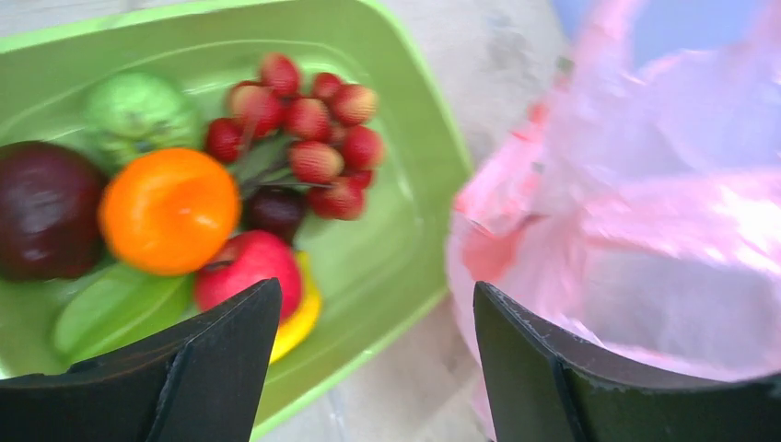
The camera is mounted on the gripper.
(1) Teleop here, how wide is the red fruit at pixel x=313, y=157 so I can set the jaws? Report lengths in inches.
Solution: Somewhere near 1.7in.
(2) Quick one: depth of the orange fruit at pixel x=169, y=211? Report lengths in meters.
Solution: It's about 0.242m away.
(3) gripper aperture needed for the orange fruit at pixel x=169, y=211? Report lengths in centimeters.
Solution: Close to 8.2cm.
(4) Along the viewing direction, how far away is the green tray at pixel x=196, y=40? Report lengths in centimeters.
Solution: Estimated at 29.6cm.
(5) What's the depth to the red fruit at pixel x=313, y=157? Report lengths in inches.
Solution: Maybe 12.1in.
